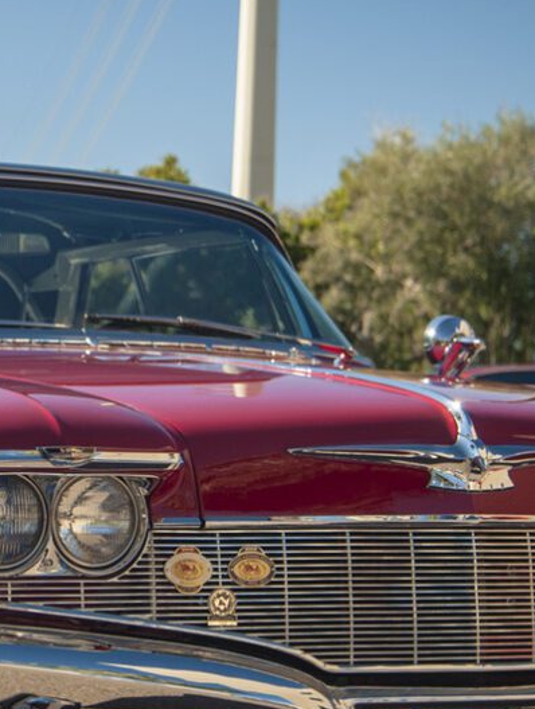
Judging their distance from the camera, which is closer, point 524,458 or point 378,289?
point 524,458

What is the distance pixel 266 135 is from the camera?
31.4 meters

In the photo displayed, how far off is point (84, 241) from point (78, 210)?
121mm

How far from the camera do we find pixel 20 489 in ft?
9.78

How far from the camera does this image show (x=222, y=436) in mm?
3116

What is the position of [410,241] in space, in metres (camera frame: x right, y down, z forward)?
(2.69, -2.13, 34.16)

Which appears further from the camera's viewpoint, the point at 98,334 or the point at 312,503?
the point at 98,334

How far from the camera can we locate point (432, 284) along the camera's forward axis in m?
33.9

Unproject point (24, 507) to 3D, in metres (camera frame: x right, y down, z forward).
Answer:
(-0.40, 0.25, 2.98)

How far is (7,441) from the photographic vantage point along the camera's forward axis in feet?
9.69

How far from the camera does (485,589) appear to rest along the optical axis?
3199mm

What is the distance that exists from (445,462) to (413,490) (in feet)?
0.26

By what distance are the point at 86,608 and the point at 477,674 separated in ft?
2.28

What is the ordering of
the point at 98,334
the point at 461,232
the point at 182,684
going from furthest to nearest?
the point at 461,232, the point at 98,334, the point at 182,684

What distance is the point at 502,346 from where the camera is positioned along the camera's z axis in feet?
105

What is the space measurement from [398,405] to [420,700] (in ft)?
1.91

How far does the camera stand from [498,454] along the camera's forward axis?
10.6 feet

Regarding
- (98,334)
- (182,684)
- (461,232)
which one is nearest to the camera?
(182,684)

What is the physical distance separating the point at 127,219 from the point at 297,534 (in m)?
1.91

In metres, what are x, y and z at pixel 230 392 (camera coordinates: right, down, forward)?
(-0.07, 0.07, 3.43)

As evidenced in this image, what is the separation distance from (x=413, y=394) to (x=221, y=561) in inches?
24.8

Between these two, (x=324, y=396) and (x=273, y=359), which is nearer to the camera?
(x=324, y=396)

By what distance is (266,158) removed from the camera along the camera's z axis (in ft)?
102
